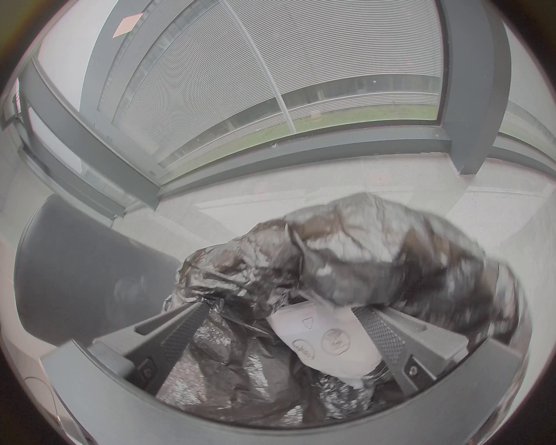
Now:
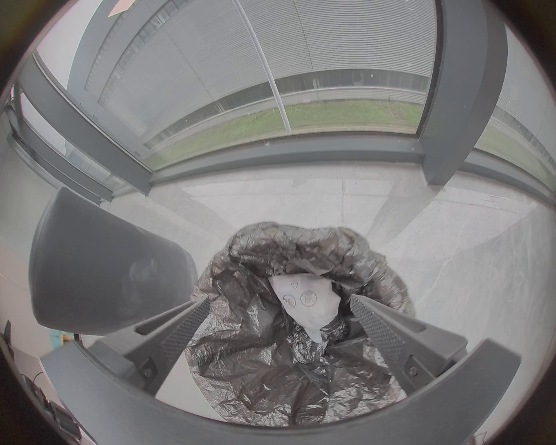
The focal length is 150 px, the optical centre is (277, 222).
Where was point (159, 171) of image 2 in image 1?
[167, 185]
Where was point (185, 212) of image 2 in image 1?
[190, 224]
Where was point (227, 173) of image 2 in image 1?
[233, 181]
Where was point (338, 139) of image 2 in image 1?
[353, 133]
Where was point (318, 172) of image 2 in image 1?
[334, 170]
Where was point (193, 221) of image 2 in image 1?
[197, 234]
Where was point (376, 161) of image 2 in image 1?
[398, 153]
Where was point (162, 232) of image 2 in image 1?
[167, 246]
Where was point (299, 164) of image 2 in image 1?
[312, 164]
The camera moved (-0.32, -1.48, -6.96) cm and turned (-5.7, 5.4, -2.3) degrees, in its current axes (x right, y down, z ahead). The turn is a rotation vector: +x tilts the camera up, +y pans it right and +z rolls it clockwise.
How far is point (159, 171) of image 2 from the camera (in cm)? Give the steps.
Same point in image 1: (167, 185)
Lens distortion: too large to triangulate
Depth ~ 75.3 cm
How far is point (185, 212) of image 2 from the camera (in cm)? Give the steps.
Same point in image 1: (190, 224)
Lens distortion: too large to triangulate
Depth ~ 57.6 cm
